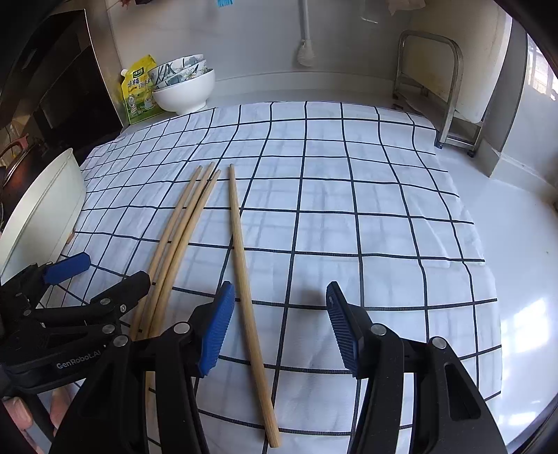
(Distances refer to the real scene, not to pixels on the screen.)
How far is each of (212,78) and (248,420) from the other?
48.7 centimetres

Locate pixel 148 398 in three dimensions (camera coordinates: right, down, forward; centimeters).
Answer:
(-8.6, 10.5, 9.0)

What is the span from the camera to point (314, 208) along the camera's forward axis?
172 millimetres

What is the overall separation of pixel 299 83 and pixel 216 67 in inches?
7.50

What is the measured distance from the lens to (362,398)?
89 millimetres

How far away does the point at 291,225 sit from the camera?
16.3 centimetres

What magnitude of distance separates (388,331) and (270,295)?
0.079 meters

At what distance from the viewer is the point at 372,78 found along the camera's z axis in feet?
1.066

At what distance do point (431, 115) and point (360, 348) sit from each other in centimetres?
37.5

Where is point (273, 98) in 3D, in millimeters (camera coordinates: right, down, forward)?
(-13, -270, 350)

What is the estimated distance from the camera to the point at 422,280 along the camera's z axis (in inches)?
4.87

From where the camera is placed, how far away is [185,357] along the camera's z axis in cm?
6.3

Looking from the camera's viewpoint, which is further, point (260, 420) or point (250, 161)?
point (250, 161)

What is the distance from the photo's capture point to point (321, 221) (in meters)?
0.163

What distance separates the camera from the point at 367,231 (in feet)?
0.502

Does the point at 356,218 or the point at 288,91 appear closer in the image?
the point at 356,218

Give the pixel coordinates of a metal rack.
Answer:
(439, 94)

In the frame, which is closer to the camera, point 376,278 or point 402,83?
point 376,278
